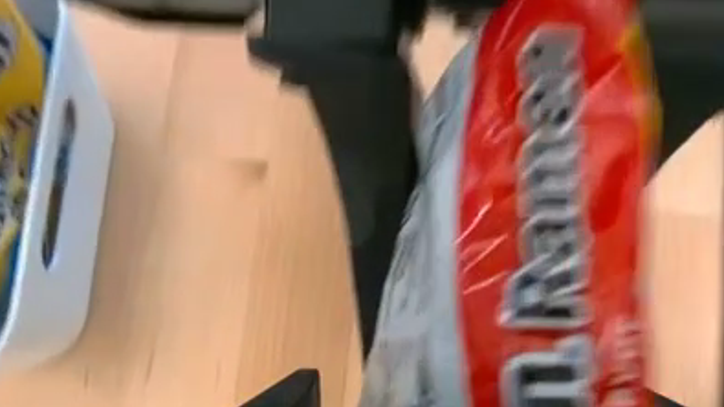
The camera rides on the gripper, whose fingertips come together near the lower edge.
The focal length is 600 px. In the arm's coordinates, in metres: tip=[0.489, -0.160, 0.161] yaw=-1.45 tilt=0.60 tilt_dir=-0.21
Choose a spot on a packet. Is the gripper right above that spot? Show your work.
Packet: at (554, 283)
Spot straight below the gripper: (450, 391)
Offset right in the picture ~ 0.002 m
Offset up in the picture ~ 0.012 m
Picture right, in the arm's axes = (cos(yaw), sin(yaw)) = (cos(-1.45), sin(-1.45)) = (0.121, -0.993)
Picture up, in the arm's axes = (-sin(yaw), cos(yaw)) = (0.993, 0.121)
Move = offset right * picture right + offset up * picture up = 0.002 * (0.121, -0.993) + 0.012 * (0.993, 0.121) = (0.012, -0.001) m
Target = tip + move = (0.489, -0.160) + (0.012, -0.001) = (0.501, -0.161) m
Length of the move = sqrt(0.012**2 + (-0.001)**2) = 0.012 m
Lined up (within 0.02 m)? 0.012 < 0.02, so yes
